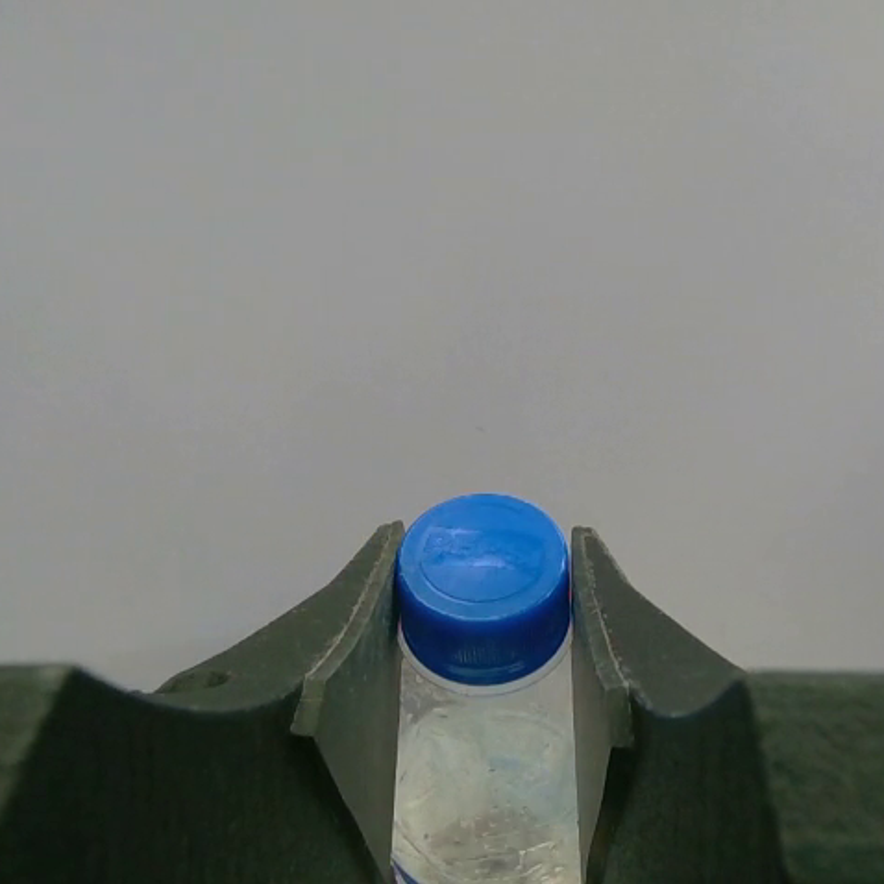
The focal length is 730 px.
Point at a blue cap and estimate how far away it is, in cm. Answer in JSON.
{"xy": [485, 555], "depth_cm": 12.4}
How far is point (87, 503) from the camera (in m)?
0.526
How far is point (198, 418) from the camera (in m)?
0.532
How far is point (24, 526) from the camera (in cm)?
51.7
